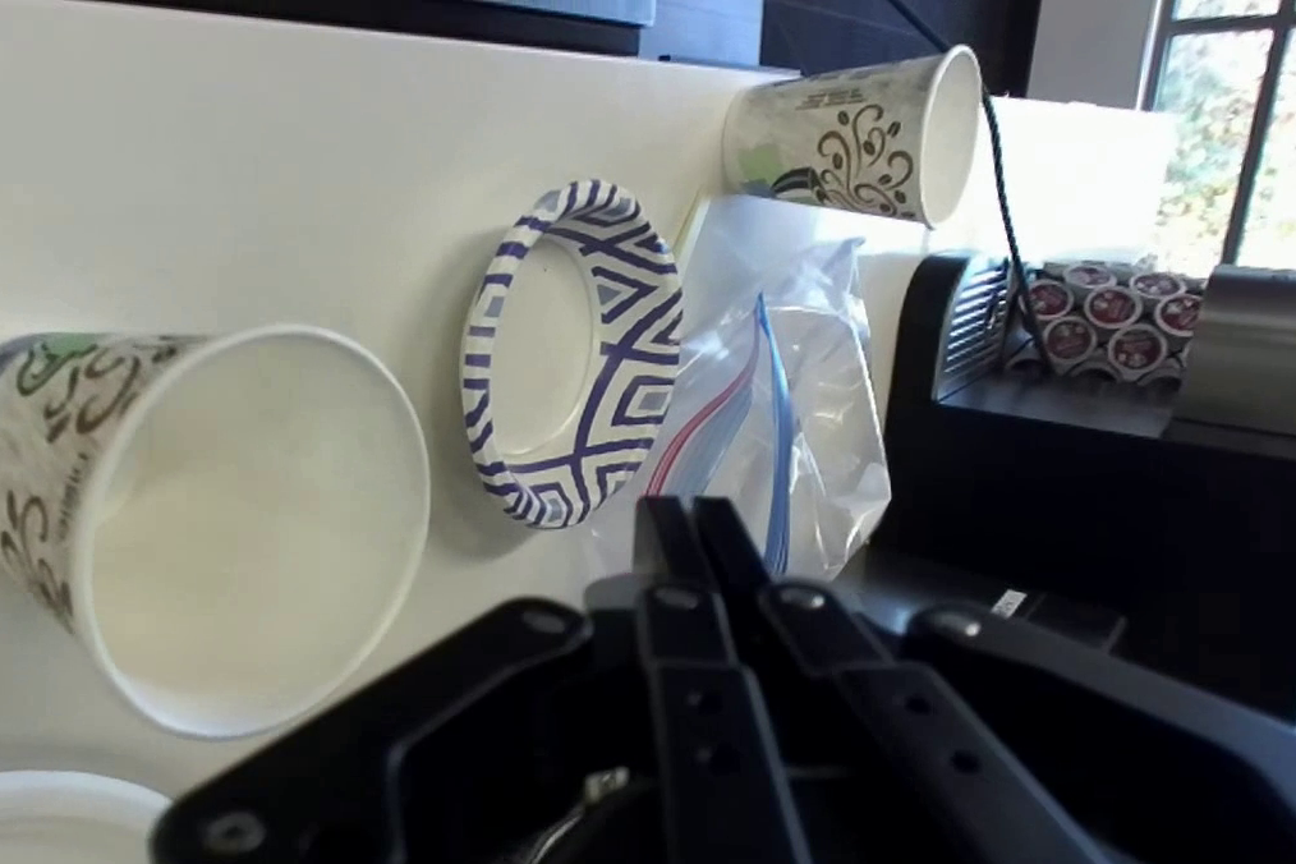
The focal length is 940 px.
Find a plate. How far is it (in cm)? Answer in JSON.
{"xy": [551, 481], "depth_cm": 43.0}
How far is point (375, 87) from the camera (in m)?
0.333
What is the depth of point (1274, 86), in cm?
320.4
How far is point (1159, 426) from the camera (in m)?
0.740
